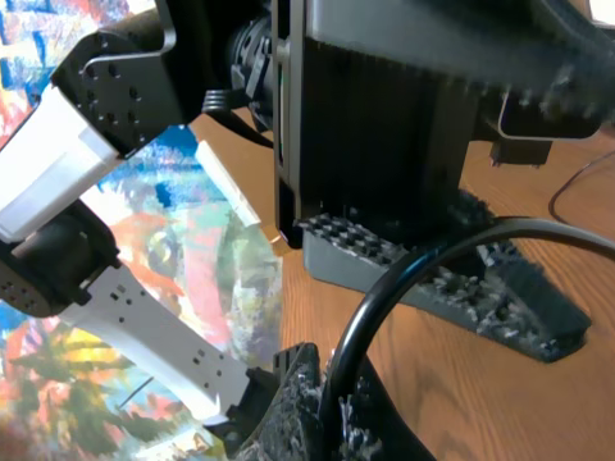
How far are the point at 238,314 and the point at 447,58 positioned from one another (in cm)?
112.1

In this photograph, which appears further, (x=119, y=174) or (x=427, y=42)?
(x=119, y=174)

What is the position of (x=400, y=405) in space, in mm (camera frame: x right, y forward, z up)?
(122, 541, -230)

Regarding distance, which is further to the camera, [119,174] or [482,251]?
[119,174]

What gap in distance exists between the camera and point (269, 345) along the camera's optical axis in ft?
3.930

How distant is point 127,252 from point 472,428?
879 mm

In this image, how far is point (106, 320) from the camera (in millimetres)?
385

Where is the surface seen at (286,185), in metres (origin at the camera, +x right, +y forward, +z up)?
(-0.007, 0.137, 0.015)

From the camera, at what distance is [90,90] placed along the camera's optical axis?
0.703 ft

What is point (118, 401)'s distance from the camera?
132.1 cm

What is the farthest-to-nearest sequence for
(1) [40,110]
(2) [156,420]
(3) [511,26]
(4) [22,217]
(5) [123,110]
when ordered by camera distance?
(2) [156,420]
(4) [22,217]
(1) [40,110]
(5) [123,110]
(3) [511,26]

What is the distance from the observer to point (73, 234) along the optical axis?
14.78 inches

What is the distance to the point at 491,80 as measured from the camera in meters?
0.074

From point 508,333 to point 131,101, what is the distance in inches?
7.69

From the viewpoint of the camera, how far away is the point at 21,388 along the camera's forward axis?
1.281 m

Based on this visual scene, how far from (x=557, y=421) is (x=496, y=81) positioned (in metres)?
0.484

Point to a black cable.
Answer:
(359, 315)

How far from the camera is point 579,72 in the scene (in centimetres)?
6.5
